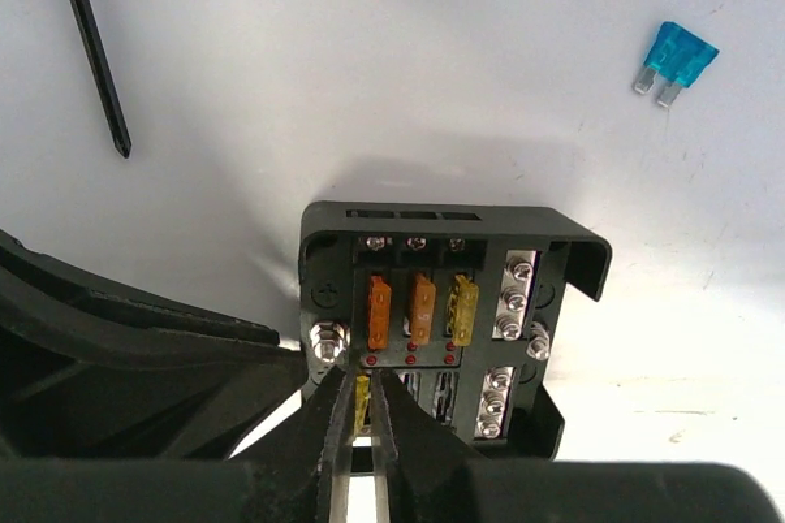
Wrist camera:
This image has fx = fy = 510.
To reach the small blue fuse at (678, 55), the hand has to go right.
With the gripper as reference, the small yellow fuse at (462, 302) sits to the right.
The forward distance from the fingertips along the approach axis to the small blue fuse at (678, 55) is 81 millimeters.
